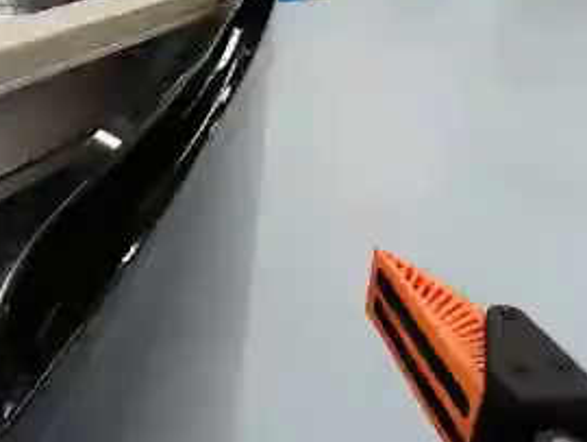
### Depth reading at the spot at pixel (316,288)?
About 1.30 m.

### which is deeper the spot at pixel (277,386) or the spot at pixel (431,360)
The spot at pixel (277,386).

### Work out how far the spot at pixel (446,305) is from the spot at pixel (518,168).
About 1.88 m.

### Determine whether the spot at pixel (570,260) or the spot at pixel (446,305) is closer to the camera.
The spot at pixel (446,305).

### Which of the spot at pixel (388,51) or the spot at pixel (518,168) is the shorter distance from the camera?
The spot at pixel (518,168).

